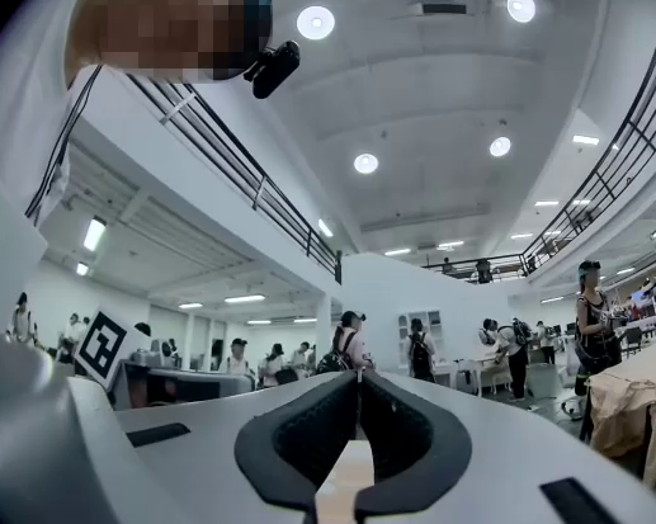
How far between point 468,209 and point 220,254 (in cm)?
779.0

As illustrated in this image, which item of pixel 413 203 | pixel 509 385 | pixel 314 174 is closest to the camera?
pixel 509 385

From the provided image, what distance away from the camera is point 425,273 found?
406.1cm

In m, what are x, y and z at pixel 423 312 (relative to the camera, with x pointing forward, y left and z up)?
(3.659, -2.009, -1.072)

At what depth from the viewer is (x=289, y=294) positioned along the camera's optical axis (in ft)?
15.41

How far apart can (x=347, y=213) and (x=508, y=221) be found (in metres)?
5.79

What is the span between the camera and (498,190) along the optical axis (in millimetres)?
4826

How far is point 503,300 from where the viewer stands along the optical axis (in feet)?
10.64

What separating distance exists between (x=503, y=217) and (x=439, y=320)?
5.21m

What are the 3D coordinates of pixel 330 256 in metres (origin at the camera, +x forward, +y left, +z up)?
(5.058, -0.065, 0.135)

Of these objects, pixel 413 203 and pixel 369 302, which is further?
pixel 413 203

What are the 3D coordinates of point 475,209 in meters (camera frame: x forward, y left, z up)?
(5.896, -5.442, 2.108)

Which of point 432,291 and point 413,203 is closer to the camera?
point 432,291

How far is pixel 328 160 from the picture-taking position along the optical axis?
5061mm

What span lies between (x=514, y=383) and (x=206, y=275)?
5.89m

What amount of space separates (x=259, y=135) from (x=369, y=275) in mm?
3751

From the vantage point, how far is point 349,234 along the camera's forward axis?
6410mm

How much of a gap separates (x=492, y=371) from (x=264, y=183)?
5.34 meters

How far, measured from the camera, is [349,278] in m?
4.79

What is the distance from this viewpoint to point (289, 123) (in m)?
3.57

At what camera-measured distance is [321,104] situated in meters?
3.71

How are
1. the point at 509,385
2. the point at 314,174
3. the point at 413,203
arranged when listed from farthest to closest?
the point at 413,203 > the point at 314,174 > the point at 509,385

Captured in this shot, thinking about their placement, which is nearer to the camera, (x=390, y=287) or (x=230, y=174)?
(x=230, y=174)
